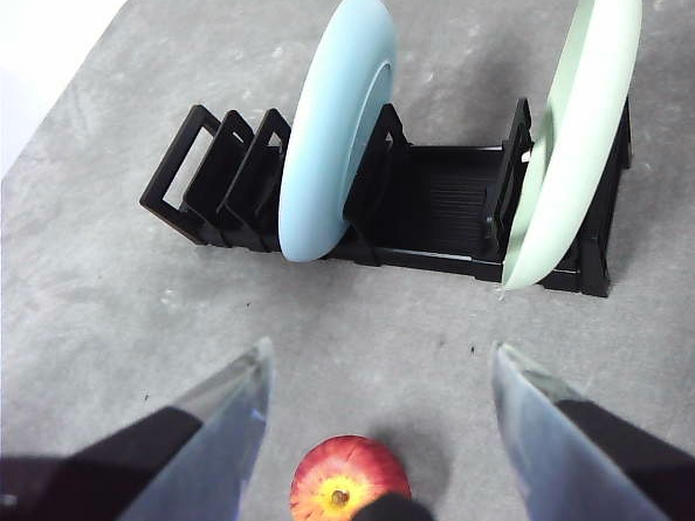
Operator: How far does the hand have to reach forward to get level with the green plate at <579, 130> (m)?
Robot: Approximately 0.118m
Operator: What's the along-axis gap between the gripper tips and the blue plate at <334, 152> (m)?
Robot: Approximately 0.200m
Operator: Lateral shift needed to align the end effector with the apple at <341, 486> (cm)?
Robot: Left: 2.5cm
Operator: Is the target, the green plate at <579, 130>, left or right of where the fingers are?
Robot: Right
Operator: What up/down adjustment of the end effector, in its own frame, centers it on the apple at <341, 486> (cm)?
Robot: Down: 16.7cm
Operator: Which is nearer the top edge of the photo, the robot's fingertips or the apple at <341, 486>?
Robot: The robot's fingertips
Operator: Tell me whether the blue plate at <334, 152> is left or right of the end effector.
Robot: Left
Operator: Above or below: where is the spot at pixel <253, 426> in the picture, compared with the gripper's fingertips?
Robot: Below
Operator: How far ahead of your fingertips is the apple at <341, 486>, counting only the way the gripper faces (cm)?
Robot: Approximately 12.7cm
